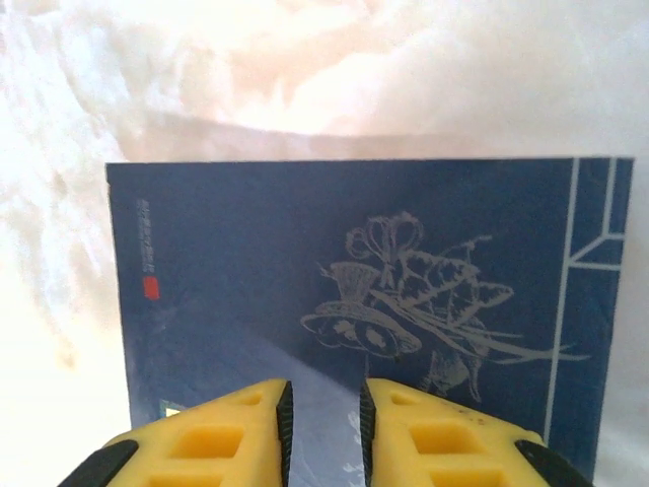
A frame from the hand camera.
Input: Determine whether the spot at pixel (x=279, y=224) is positioned at a distance of less than 60 mm from the camera. Return a boolean.
Output: false
Input: Determine whether the spot at pixel (x=507, y=403) is positioned at a distance of less than 200 mm from the camera. Return a boolean.
Output: true
Input: Determine whether the spot at pixel (x=335, y=320) is positioned at a distance of less than 50 mm from the camera. Return a boolean.
Output: false
Input: Determine whether the spot at pixel (x=289, y=240) is positioned at a distance of less than 50 mm from the camera. Return a boolean.
Output: false
Input: Determine whether the spot at pixel (x=529, y=295) is positioned at a distance of less than 34 mm from the camera. Return a boolean.
Output: false
Input: Determine whether the spot at pixel (x=194, y=430) is positioned at a distance of less than 110 mm from the camera. Return a boolean.
Output: true
